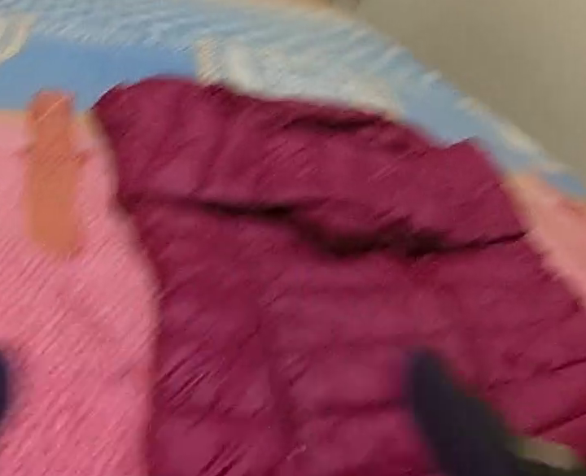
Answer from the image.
Q: From the camera's viewpoint, is pixel (10, 241) closer in than pixel (453, 163)? Format: JSON
A: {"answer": true}
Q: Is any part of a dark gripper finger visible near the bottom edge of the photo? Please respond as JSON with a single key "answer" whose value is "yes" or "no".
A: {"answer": "yes"}
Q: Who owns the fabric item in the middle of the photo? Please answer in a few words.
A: The photo cannot show that.
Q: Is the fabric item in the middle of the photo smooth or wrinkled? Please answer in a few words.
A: It is wrinkled.
Q: Report the depth value at pixel (80, 285). Answer in centimeters. Format: JSON
A: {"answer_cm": 28}
